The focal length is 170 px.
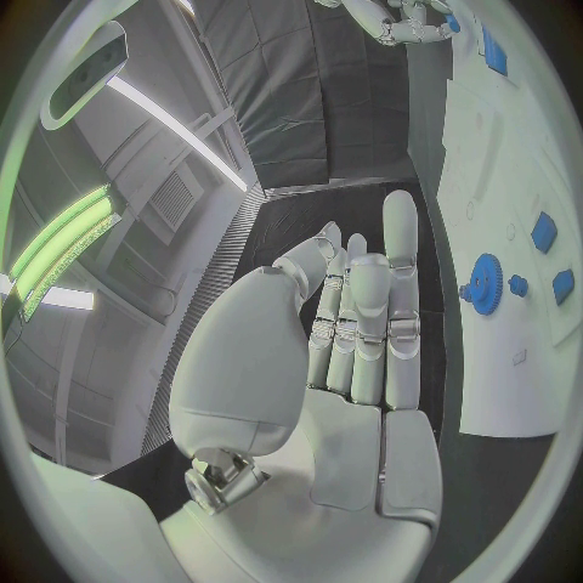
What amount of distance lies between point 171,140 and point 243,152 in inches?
44.91

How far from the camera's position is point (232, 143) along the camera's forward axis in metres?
2.102

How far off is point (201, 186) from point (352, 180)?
1.815 m

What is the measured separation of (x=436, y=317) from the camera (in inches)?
24.10

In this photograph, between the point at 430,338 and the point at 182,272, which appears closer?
the point at 430,338

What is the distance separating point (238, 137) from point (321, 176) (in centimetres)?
185.2

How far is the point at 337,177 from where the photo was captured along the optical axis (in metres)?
1.259

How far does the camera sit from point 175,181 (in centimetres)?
145.9

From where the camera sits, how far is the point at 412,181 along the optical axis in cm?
101.5

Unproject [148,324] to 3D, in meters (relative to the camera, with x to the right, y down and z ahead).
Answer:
(-1.435, 0.251, 1.227)

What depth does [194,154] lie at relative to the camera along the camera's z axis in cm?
160.6

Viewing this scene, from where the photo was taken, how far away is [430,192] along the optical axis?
32.8 centimetres

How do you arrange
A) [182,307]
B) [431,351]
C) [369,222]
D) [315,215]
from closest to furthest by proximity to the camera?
[431,351]
[369,222]
[315,215]
[182,307]

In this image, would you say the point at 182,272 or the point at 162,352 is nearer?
the point at 162,352

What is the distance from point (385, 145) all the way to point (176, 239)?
7.063 feet

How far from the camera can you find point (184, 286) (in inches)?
56.83

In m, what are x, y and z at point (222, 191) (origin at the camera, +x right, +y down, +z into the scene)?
(-0.974, -1.108, 1.945)

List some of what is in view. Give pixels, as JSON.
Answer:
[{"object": "gear", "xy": [486, 283]}]
